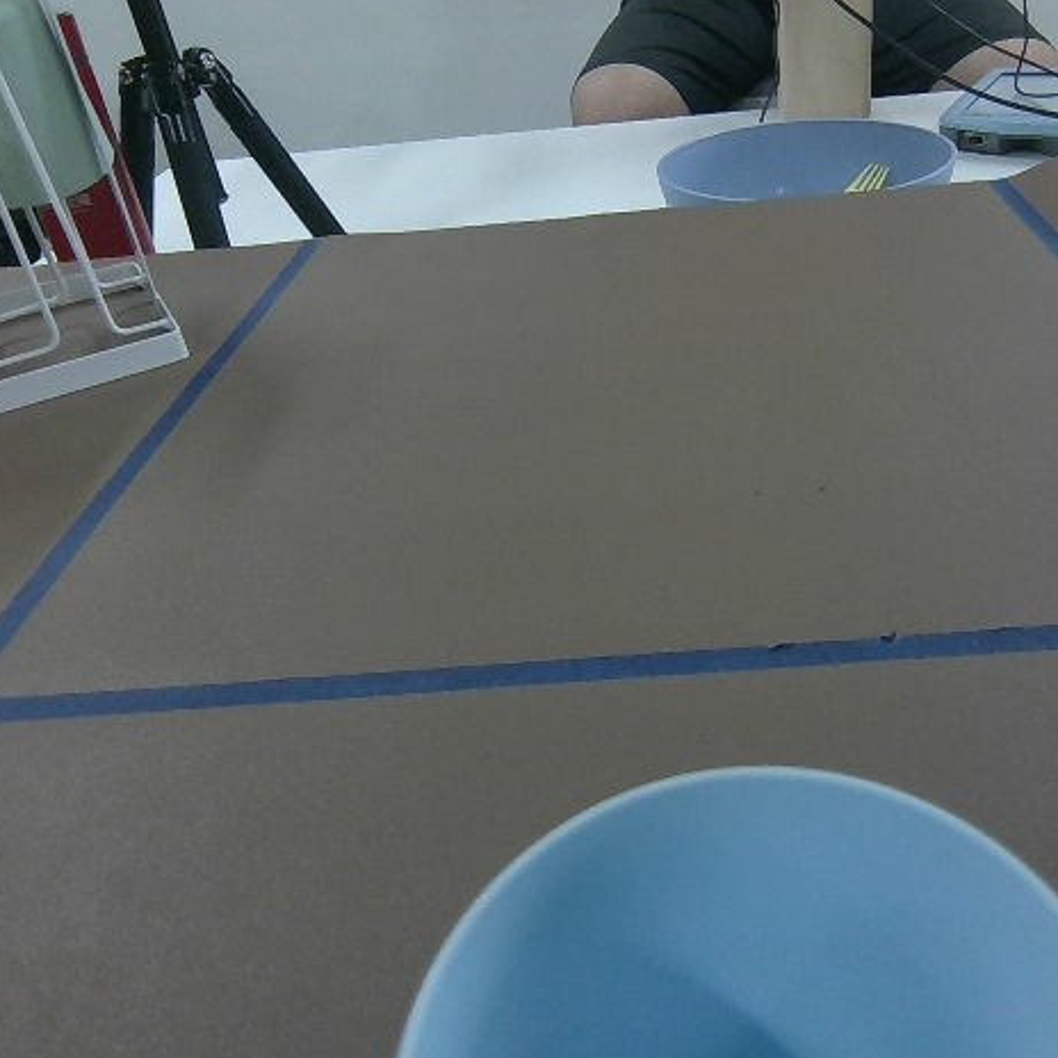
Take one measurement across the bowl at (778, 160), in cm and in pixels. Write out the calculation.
Actual size ≈ 19.7 cm
Edge pixels: (657, 170), (952, 145)
Size in pixels = √((952 - 657)² + (170 - 145)²) = 296 px
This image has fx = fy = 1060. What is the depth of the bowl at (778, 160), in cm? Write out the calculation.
Depth = focal length × actual size / size in pixels = 1060 × 19.7 / 296 = 70.5 cm
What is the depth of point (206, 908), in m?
0.24
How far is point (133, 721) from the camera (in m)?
0.29
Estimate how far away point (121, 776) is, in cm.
27.3
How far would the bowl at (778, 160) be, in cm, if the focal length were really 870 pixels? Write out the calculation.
Depth = focal length × actual size / size in pixels = 870 × 19.7 / 296 = 57.9 cm
